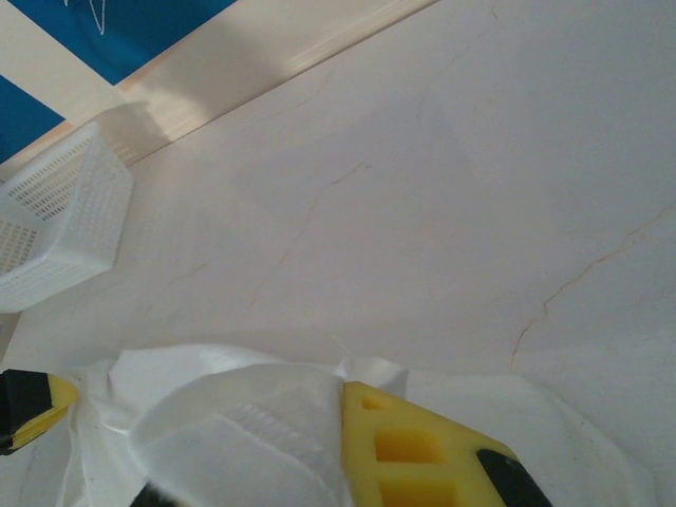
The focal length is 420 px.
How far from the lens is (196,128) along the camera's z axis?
0.69 m

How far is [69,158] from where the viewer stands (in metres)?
0.71

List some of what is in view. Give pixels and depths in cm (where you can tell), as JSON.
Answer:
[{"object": "t-shirt", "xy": [242, 433], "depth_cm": 6.8}, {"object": "basket", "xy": [54, 232]}]

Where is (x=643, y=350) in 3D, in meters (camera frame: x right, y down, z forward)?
(0.192, 0.060, 0.256)

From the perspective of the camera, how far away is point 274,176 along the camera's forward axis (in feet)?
1.73

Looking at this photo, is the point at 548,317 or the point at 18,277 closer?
the point at 548,317

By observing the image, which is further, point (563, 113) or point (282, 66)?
point (282, 66)

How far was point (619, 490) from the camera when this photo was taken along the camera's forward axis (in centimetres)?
23.3

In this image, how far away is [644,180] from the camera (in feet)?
0.98

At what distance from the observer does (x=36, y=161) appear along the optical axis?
0.73 meters

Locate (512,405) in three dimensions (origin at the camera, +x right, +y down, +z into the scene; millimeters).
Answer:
(120, 103, 279)

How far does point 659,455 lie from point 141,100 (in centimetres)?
73.0

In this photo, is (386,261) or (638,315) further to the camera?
(386,261)

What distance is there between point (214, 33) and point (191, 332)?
0.39 metres

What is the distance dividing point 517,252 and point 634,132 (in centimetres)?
12.9

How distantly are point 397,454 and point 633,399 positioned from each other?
0.814 ft

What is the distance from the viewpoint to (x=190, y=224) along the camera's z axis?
1.893 feet

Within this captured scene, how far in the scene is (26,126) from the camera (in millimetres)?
685
